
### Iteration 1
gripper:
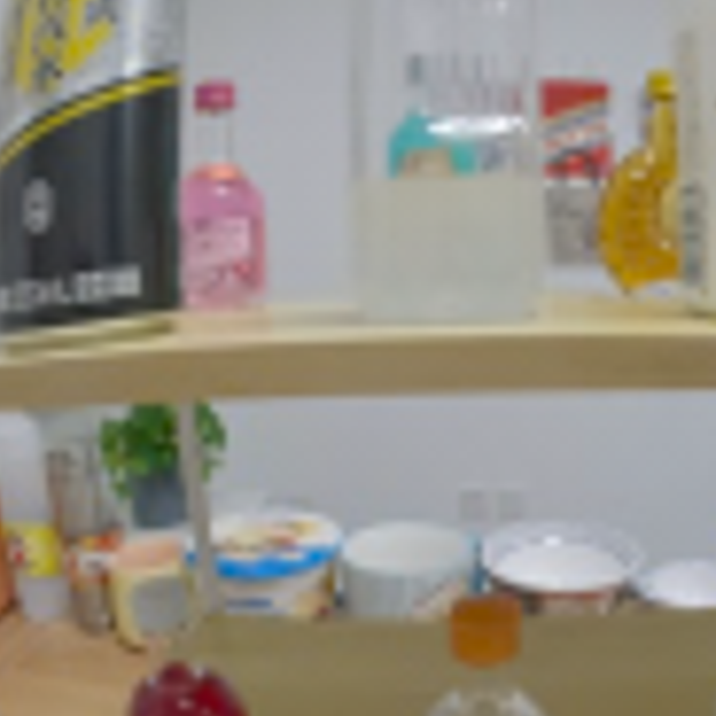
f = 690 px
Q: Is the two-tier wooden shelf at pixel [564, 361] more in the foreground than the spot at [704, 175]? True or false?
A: True
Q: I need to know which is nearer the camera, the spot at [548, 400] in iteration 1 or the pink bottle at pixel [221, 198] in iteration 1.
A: Closer: the pink bottle at pixel [221, 198] in iteration 1

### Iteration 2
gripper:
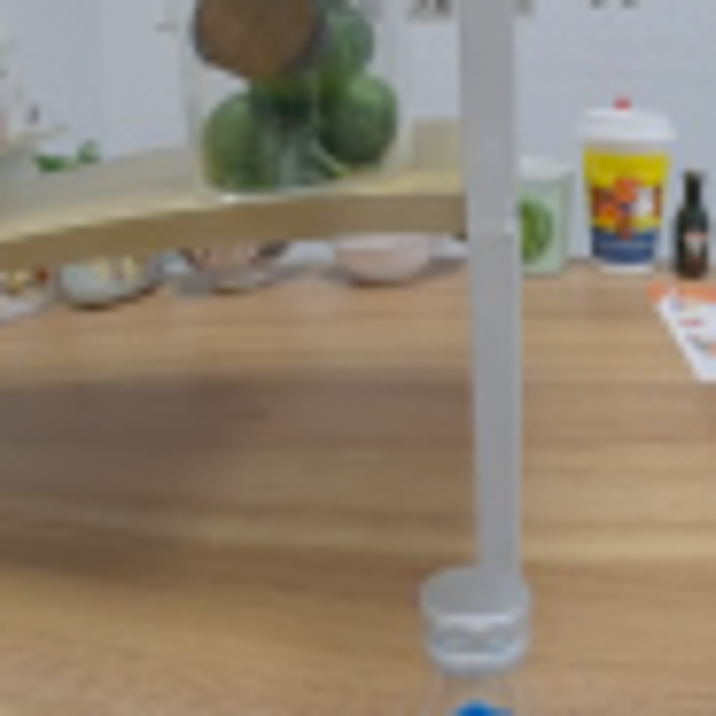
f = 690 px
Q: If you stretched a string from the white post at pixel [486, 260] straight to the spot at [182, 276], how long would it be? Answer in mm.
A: Straight line: 609 millimetres.
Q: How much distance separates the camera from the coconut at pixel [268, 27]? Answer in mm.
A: Somewhere near 95 millimetres.
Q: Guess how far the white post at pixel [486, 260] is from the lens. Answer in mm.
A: The white post at pixel [486, 260] sits about 148 millimetres away.

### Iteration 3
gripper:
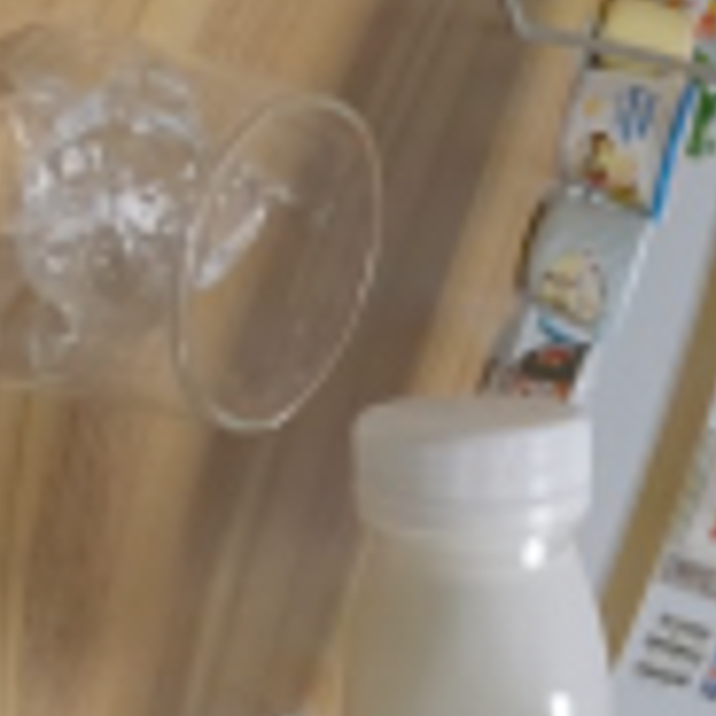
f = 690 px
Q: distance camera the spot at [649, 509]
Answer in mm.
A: It's 156 millimetres away.
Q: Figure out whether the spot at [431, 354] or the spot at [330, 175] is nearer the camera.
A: The spot at [330, 175] sits closer.
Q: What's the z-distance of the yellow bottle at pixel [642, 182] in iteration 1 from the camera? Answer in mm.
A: Approximately 240 millimetres.

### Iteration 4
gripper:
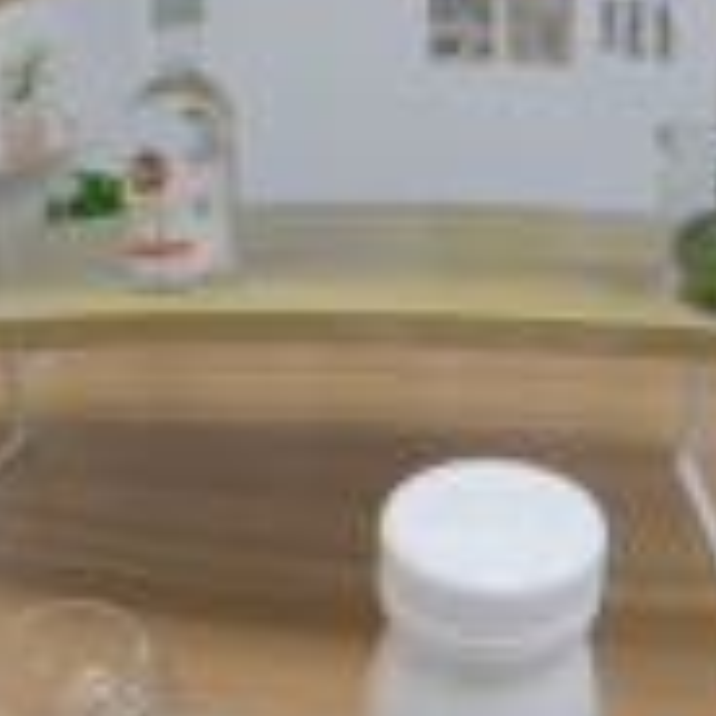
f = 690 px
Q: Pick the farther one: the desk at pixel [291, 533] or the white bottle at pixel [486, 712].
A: The desk is farther.
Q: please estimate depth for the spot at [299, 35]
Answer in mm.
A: The depth is 1872 millimetres.
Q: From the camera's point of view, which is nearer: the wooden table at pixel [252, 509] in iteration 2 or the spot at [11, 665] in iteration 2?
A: The spot at [11, 665] in iteration 2 is nearer the lens.
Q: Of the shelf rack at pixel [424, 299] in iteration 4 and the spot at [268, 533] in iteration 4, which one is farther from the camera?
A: Looks like the spot at [268, 533] in iteration 4.
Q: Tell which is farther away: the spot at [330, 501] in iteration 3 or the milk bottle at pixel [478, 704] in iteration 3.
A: The spot at [330, 501] in iteration 3 is further away.
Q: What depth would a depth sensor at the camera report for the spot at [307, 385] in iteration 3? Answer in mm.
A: 140 millimetres or so.
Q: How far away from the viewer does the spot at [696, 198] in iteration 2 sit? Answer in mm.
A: Close to 543 millimetres.
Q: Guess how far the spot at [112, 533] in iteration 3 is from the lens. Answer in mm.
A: It's roughly 212 millimetres from the lens.
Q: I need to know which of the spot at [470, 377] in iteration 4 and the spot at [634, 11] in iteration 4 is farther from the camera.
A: I'd go with the spot at [634, 11] in iteration 4.
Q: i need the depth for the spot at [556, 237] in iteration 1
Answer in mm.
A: 1885 millimetres from the camera.
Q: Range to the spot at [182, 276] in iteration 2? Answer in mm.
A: Its depth is about 713 millimetres.
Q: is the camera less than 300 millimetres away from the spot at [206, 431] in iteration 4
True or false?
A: False
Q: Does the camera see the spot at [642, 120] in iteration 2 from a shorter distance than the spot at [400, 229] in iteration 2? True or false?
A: False
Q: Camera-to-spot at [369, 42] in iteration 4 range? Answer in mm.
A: 1848 millimetres, roughly.
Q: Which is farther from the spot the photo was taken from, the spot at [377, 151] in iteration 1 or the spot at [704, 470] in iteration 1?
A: That would be the spot at [704, 470] in iteration 1.
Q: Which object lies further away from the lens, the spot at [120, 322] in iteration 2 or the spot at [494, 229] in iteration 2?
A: The spot at [120, 322] in iteration 2 is farther.
